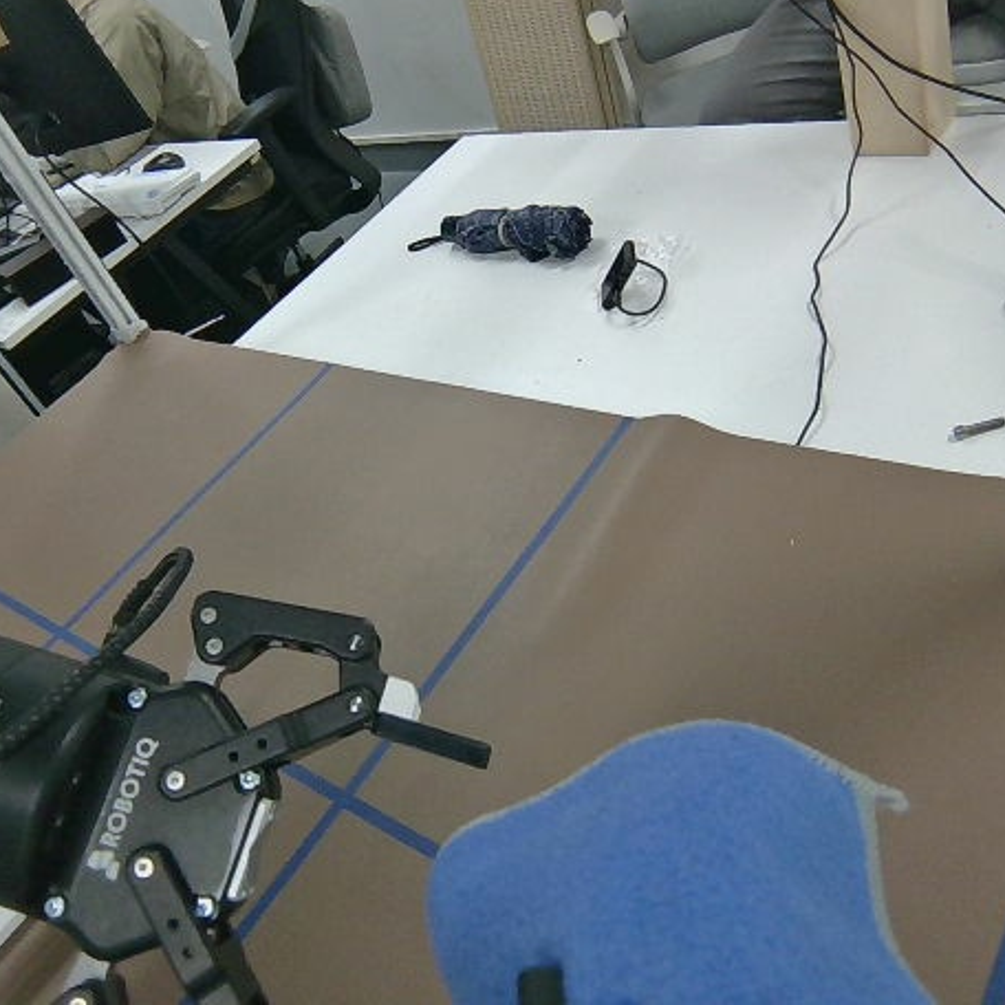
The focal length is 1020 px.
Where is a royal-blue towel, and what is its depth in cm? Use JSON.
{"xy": [699, 871], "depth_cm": 18.5}
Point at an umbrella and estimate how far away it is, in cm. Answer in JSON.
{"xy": [543, 232], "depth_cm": 132.6}
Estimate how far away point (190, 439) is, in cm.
113.3
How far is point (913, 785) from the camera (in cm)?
56.9
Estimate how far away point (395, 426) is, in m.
1.010
